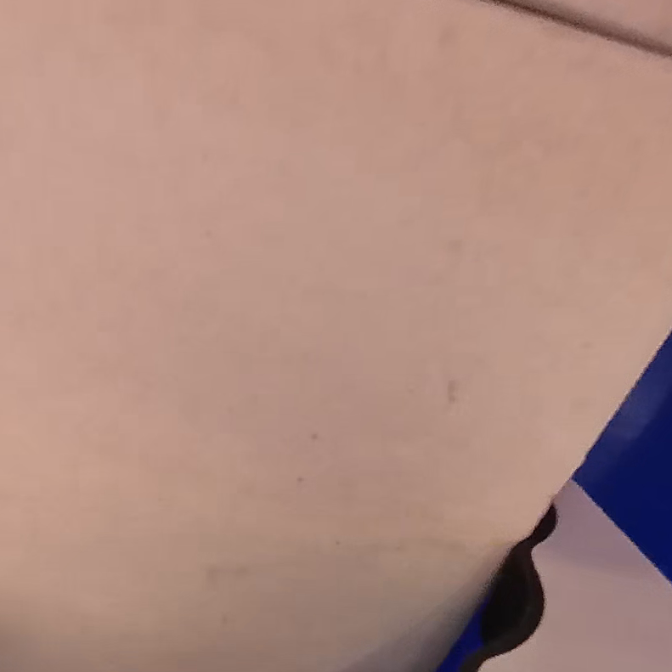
Depth reading at the surface at 613,52? Use meters. A rough figure will do. Leave out the unit. Answer: 0.08
For this image, determine the depth of the surface at 191,482. Use meters. A rough figure will do. Leave out the unit. Answer: 0.09
Report the point-to-point distance between the surface at 579,60 and the surface at 652,458. Use meters. A rough figure will do. Leave out the unit. Answer: 0.12
How far does the camera sit from the surface at 394,418? Use meters. A rough figure will do. Leave out the unit. Answer: 0.09
depth check: the surface at 237,51 vs the surface at 652,458, which is farther Answer: surface at 652,458
Camera-to-surface at 562,460 range? Use meters. A rough figure will do. Leave out the unit. Answer: 0.10
